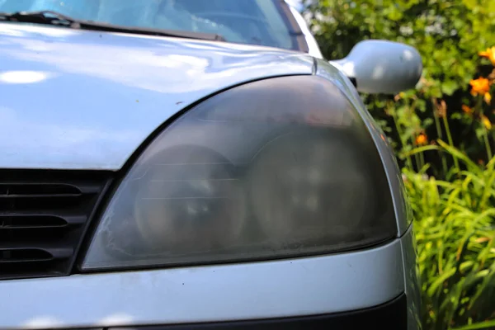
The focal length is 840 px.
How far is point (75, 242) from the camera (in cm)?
131.8
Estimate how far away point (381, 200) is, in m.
1.394
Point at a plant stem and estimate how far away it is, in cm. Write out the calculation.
Position in the image: (440, 137)
Edge pixels: (432, 98), (445, 172)
Apparent size = sqrt((445 - 432)^2 + (172 - 98)^2) = 75 px
Real size ≈ 28.4 cm
Depth = focal length * real size / apparent size = 840 * 28.4 / 75 = 318.1 cm
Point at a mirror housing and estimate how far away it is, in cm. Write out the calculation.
Position in the image: (382, 67)
Edge pixels: (330, 63), (421, 68)
Apparent size = sqrt((421 - 330)^2 + (68 - 63)^2) = 91 px
Real size ≈ 21.9 cm
Depth = focal length * real size / apparent size = 840 * 21.9 / 91 = 202.2 cm
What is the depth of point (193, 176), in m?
1.345
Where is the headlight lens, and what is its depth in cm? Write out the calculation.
Position in the image: (251, 182)
Edge pixels: (100, 222), (374, 150)
Apparent size = sqrt((374 - 100)^2 + (222 - 150)^2) = 283 px
Real size ≈ 46.0 cm
Depth = focal length * real size / apparent size = 840 * 46.0 / 283 = 136.5 cm
